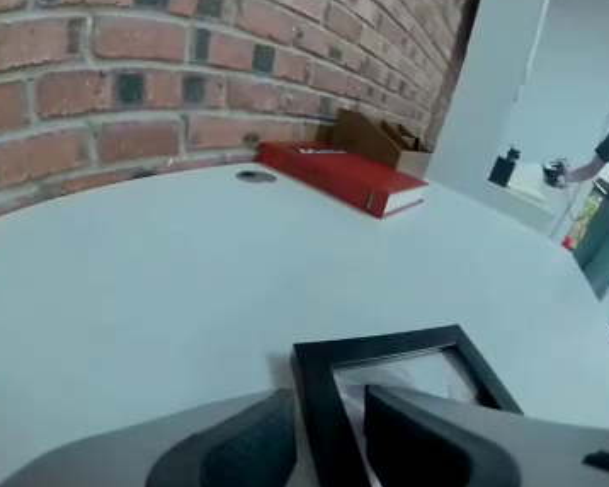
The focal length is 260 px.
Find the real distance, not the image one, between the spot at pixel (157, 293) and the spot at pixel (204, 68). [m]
0.30 m.
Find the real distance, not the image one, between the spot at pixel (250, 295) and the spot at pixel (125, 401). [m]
0.09 m.
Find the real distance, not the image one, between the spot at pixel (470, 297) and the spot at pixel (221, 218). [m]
0.24 m.
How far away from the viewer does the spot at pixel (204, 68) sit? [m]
0.30 m.
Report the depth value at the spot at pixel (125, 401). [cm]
9 cm.
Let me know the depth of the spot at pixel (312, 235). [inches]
10 in.
